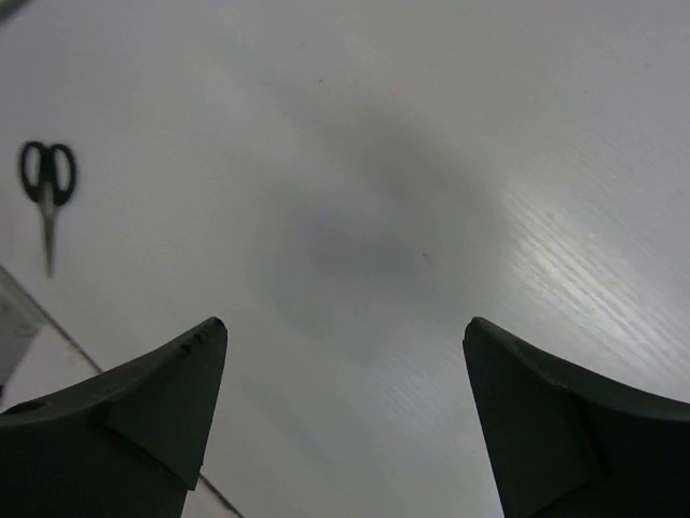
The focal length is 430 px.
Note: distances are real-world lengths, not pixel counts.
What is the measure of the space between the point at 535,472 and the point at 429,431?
209mm

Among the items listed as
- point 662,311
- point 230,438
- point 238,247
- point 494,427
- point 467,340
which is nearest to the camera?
point 494,427

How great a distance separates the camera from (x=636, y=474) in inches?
2.39

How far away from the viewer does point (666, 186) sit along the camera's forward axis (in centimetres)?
23.4

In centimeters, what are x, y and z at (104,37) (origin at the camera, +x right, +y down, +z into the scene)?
(-18.7, -17.5, 33.1)

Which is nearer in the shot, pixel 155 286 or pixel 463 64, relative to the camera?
pixel 463 64

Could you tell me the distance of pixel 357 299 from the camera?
0.29 meters

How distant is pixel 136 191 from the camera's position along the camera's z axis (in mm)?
340

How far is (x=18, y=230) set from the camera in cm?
38.0

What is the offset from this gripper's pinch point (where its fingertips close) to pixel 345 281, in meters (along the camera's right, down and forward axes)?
(0.003, -0.010, 0.147)

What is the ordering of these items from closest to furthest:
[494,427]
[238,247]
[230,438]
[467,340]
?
1. [494,427]
2. [467,340]
3. [238,247]
4. [230,438]

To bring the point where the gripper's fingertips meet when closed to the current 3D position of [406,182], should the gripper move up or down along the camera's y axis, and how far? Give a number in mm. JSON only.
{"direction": "up", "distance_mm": 74}

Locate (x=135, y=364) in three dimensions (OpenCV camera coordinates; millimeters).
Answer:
(-50, 25, 102)

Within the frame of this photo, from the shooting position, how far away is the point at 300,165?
29.7 cm

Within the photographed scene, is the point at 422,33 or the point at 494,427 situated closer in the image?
the point at 494,427

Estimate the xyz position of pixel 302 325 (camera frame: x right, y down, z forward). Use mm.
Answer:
(-30, 46, 310)

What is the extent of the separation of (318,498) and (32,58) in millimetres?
422

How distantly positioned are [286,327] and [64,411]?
24.2 cm

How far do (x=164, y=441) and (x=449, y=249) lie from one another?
211 millimetres

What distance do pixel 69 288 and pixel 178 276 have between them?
0.380 feet

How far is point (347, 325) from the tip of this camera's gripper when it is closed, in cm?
15.2

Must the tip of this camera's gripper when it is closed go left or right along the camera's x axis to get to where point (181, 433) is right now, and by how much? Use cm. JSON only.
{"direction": "left", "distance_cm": 3.9}

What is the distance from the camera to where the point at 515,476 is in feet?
0.34

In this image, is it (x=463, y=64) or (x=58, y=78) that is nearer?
(x=463, y=64)

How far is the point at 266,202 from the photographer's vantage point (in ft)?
1.01

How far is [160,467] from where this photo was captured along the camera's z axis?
97 millimetres
